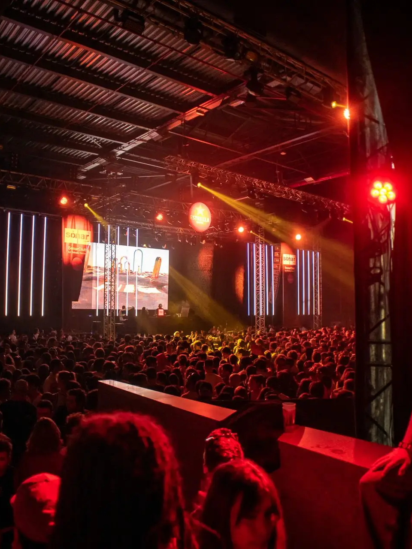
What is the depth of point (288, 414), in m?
2.85
